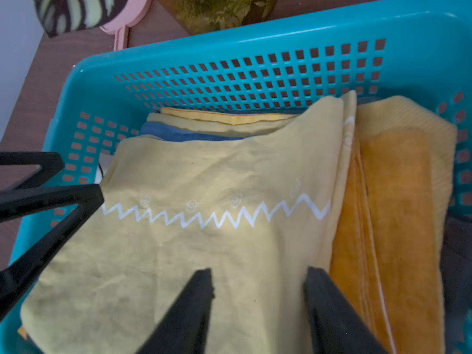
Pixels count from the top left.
Q1. Please state the horizontal and vertical adjustment that aligns the gripper's axis with the basket at (266, 35). Answer in a sentence.
A1. To center the basket at (266, 35) on the tool axis, the gripper moves 0.5 inches to the right and 3.3 inches up.

Q2. remaining end effector advance to the basket at (266, 35)? Answer in a sentence.
A2. Moving straight along its axis, the tool tip reaches the level of the basket at (266, 35) after 4.4 inches.

Q3. left/right distance from the fingertips to the orange towel at (397, 213)
Answer in a sentence.
A3. Seen from the wrist camera, the orange towel at (397, 213) is offset from the fingertips by 3.4 inches to the right.

Q4. How much distance separates the camera from the orange towel at (397, 213)? Answer in a sentence.
A4. Looking through the camera, the orange towel at (397, 213) is about 5.1 inches away.

